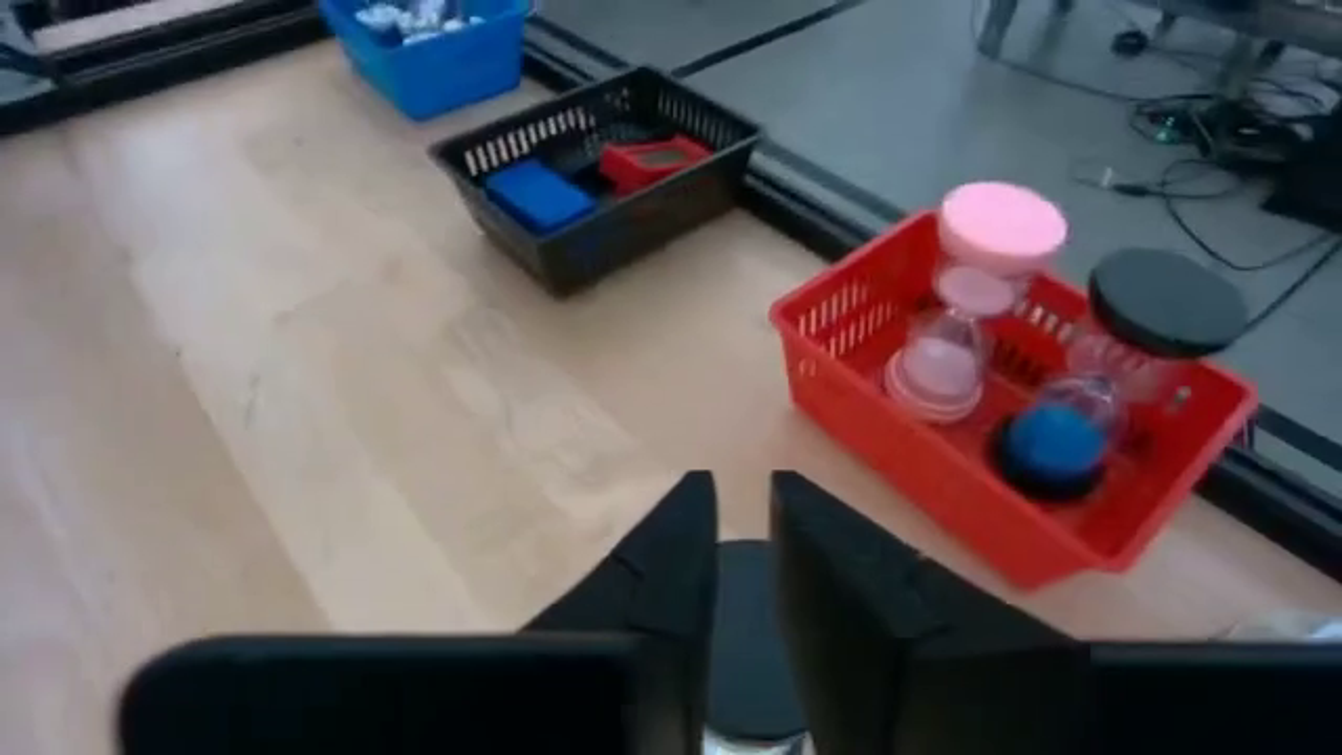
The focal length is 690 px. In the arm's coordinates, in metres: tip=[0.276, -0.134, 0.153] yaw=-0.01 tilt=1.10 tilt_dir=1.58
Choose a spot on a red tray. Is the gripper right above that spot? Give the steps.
Red tray: at (921, 472)
Where the gripper would land: (730, 655)
Error right in the image ≈ 0.080 m
Error up in the image ≈ 0.094 m
Image right, in the arm's axes = (cos(yaw), sin(yaw)) = (cos(-0.01), sin(-0.01)) = (1.000, -0.010)
Image up, in the arm's axes = (-sin(yaw), cos(yaw)) = (0.010, 1.000)
Move = error right × image right + error up × image up = 0.080 × (1.000, -0.010) + 0.094 × (0.010, 1.000) = (0.081, 0.093) m
New position = tip + move = (0.276, -0.134) + (0.081, 0.093) = (0.357, -0.041) m
Length of the move = √(0.081² + 0.093²) = 0.123 m
Lined up (within 0.02 m)? 0.123 ≥ 0.02, so no
